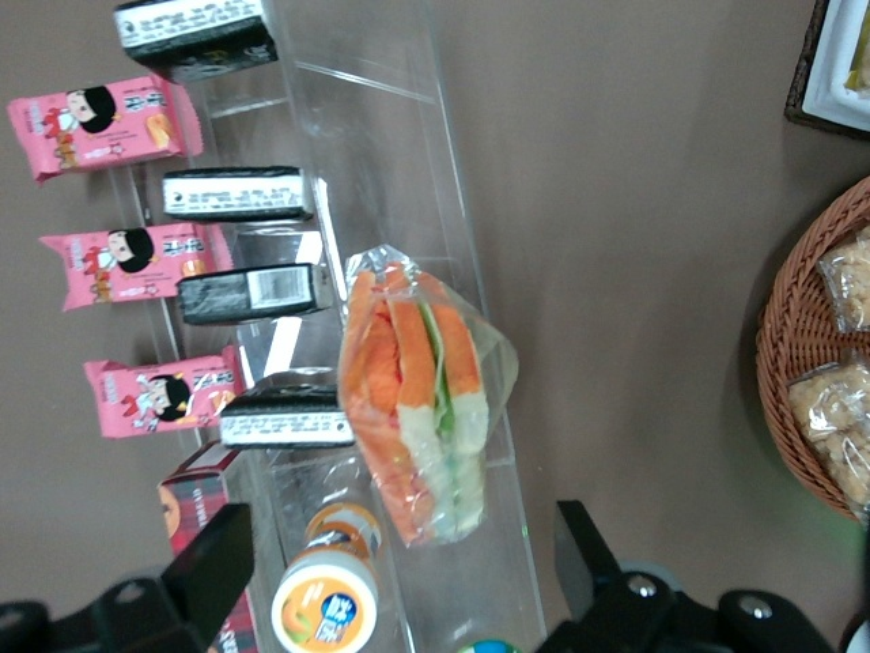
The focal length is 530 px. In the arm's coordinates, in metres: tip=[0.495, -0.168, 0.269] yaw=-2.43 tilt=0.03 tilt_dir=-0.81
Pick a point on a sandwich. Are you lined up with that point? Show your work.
Sandwich: pixel (415, 415)
Where the gripper would land: (416, 455)
Offset right in the picture: about 0.001 m
Offset up in the picture: about 0.021 m
Picture right, in the arm's axes = (cos(yaw), sin(yaw)) = (cos(-2.43), sin(-2.43)) = (-0.757, -0.653)
Picture up, in the arm's axes = (-sin(yaw), cos(yaw)) = (0.653, -0.757)
Move = offset right * picture right + offset up * picture up = 0.001 * (-0.757, -0.653) + 0.021 * (0.653, -0.757) = (0.013, -0.017) m
Goal = tip + move = (0.495, -0.168) + (0.013, -0.017) = (0.508, -0.185) m
Distance to move = sqrt(0.013^2 + (-0.017)^2) = 0.021 m
Lined up (within 0.02 m)? 0.021 >= 0.02, so no
